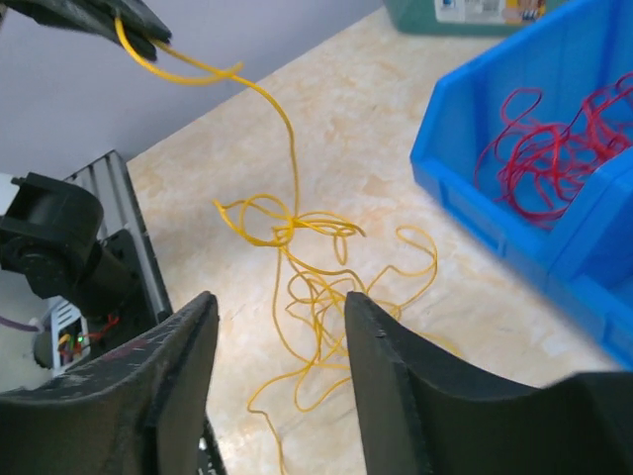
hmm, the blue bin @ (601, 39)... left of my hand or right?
right
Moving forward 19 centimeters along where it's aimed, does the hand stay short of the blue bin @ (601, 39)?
Yes
